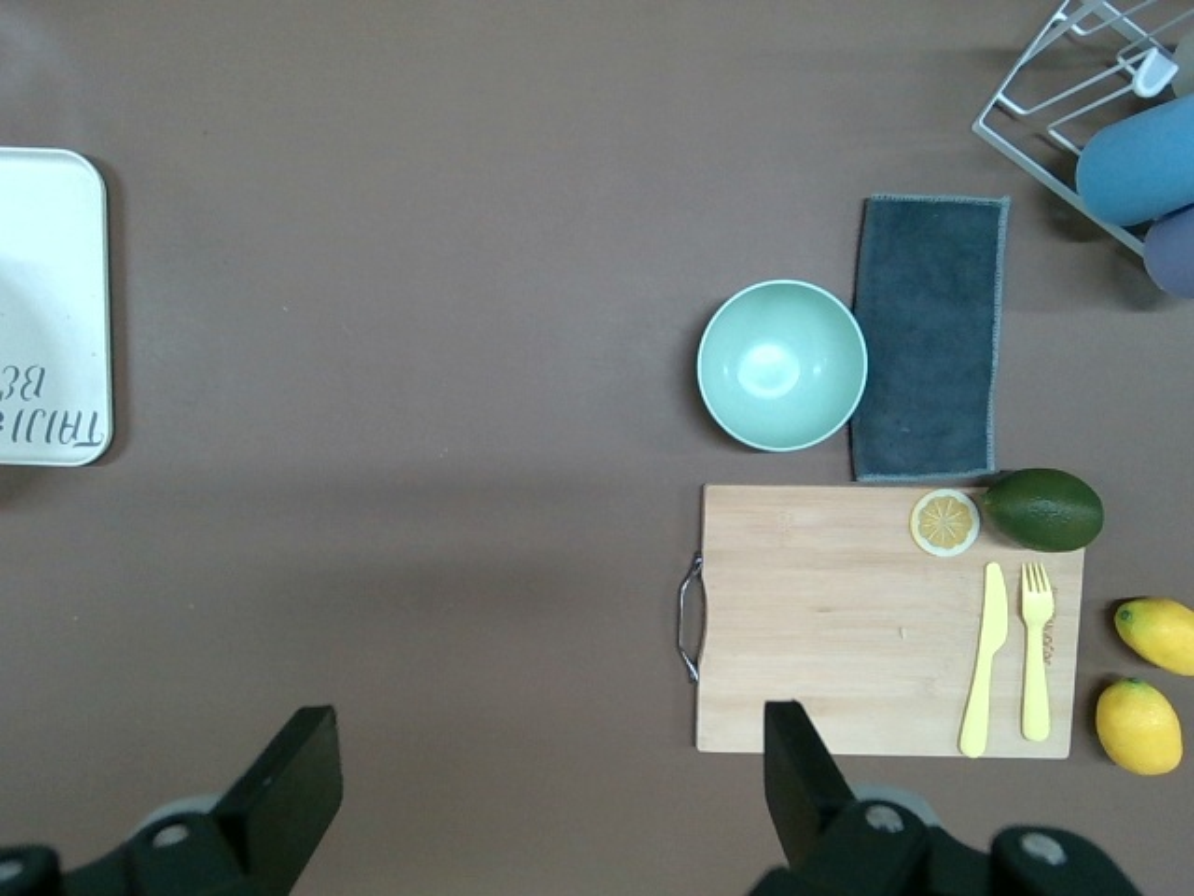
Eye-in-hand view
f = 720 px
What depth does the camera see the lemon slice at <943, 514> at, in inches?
Depth: 24.0 inches.
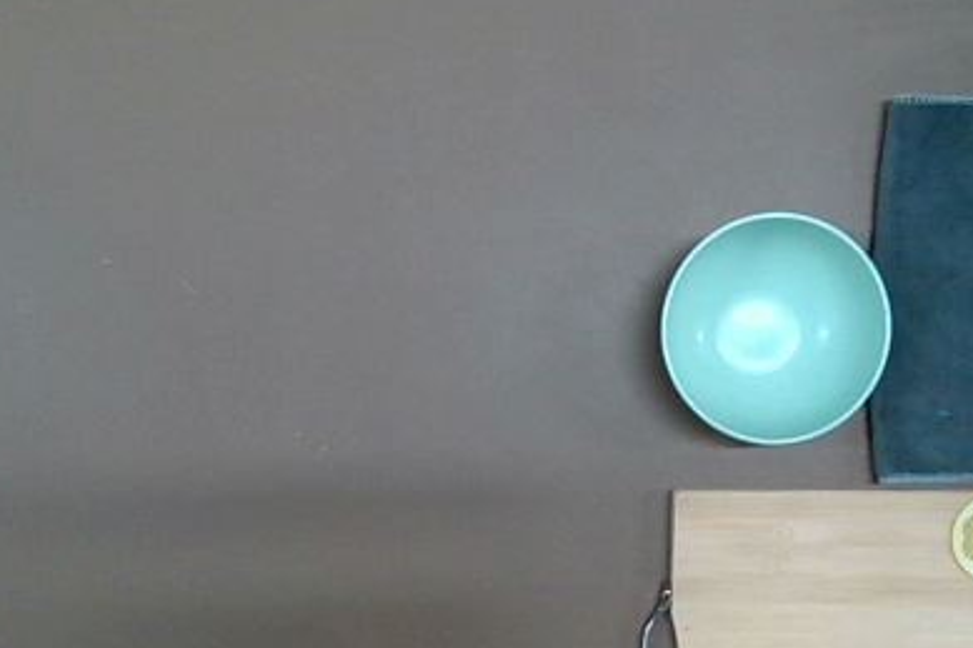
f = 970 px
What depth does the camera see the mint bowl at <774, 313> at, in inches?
Depth: 23.6 inches.
